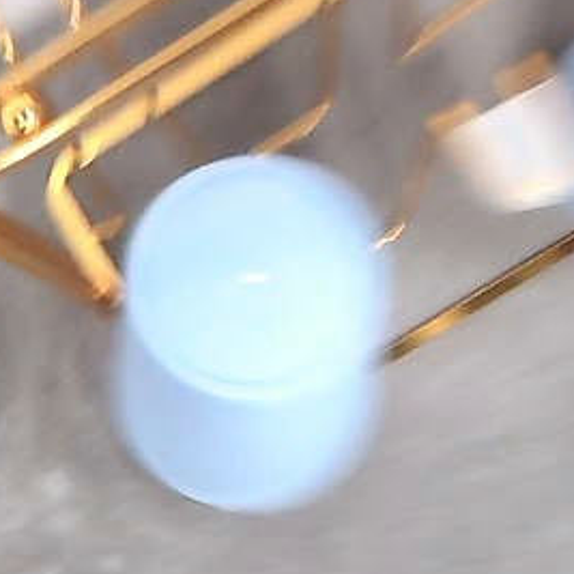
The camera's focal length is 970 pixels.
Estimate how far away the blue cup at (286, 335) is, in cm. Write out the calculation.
True span: about 6.0 cm
Edges: (124, 322), (379, 343)
Apparent span = sqrt((379 - 124)^2 + (343 - 322)^2) = 256 px
Depth = focal length * true span / apparent span = 970 * 6.0 / 256 = 22.7 cm
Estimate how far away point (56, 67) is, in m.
0.203
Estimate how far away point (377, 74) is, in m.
0.376
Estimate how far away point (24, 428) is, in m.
0.379
